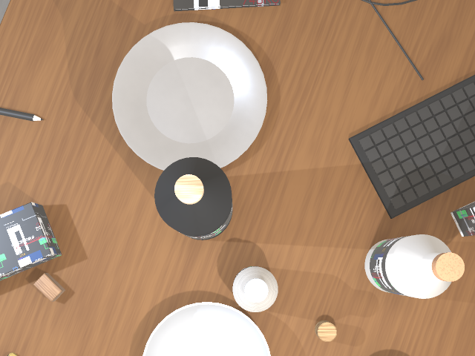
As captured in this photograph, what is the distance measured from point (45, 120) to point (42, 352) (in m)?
0.332

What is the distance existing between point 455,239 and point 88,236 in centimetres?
52.5

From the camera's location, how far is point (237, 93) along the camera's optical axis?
1109 mm

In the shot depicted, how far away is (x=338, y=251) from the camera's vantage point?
1090 mm

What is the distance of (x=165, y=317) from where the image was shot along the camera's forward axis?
1.029 metres

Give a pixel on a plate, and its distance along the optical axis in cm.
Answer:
(189,96), 111.1 cm

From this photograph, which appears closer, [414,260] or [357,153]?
[414,260]

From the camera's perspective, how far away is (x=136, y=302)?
108.2cm

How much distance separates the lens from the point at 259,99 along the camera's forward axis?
1.097 m

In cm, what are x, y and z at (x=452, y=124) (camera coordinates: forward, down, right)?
(109.7, -7.7, 30.9)

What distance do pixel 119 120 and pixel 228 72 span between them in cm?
17.2

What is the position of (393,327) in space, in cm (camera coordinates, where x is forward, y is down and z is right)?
(107.9, 21.2, 22.1)

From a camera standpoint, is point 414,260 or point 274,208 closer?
point 414,260

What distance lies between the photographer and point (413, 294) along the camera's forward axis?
2.934 feet

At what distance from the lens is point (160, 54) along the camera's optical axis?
1.112 m

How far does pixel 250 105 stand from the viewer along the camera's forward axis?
1100mm

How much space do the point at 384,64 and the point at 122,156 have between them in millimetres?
406

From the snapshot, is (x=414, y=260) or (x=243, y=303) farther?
(x=243, y=303)
